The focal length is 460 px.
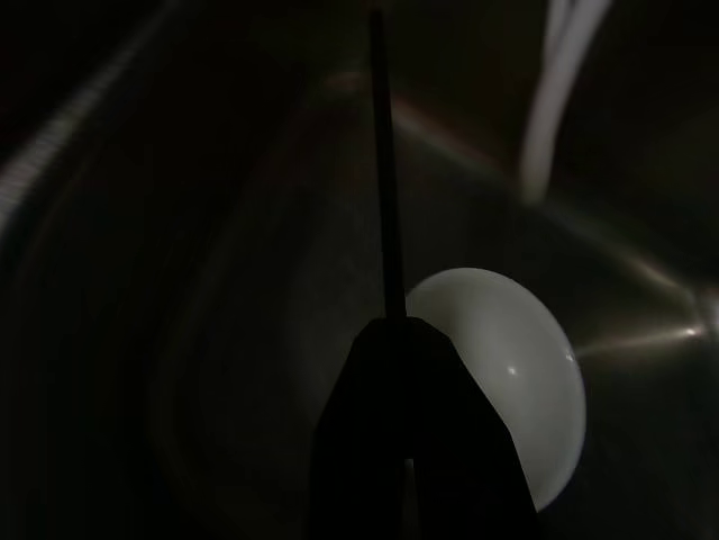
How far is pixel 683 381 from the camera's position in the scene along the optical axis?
1.157ft

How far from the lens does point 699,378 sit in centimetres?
35.4

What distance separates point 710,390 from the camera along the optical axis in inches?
13.79

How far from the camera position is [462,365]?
0.087 m

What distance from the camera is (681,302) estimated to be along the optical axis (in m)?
0.367

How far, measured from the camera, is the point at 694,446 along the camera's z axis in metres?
0.331

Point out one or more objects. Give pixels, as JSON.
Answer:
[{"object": "small white dish", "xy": [506, 372]}]

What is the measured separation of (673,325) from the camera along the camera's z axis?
366mm

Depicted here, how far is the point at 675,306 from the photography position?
36.7 cm

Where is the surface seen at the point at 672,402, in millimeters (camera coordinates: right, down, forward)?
(242, 108, 345)
